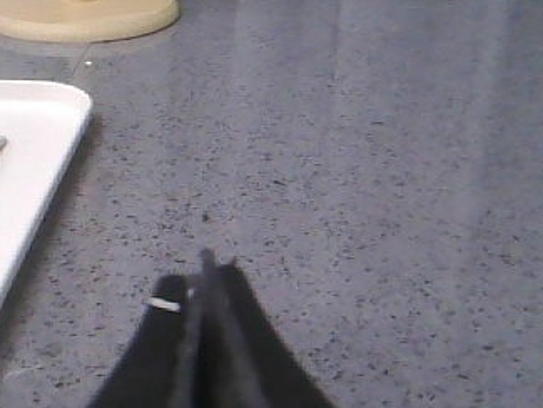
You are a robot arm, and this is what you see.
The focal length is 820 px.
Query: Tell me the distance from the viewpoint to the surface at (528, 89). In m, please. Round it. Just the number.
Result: 0.50
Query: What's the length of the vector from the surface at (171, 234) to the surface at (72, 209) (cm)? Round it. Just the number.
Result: 5
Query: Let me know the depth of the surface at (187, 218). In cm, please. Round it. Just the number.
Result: 34
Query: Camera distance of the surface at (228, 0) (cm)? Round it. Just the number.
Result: 65
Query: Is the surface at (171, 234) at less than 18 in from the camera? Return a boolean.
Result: true
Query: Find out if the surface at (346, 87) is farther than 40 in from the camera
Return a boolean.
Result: false
